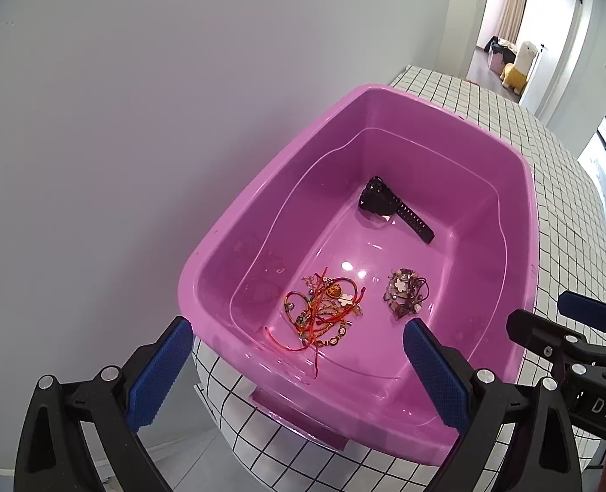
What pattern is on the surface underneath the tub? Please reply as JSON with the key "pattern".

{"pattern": "grid of dark lines on white"}

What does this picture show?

A plastic tub holding a black watch and some bracelet-like trinkets sits on a tiled-look surface, with robot gripper jaws in the foreground.

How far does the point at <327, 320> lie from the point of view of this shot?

About 32.6cm

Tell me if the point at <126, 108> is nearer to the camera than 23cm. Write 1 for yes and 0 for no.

1

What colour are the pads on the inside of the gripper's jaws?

The pads are dark blue.

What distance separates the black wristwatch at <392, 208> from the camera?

About 38.4cm

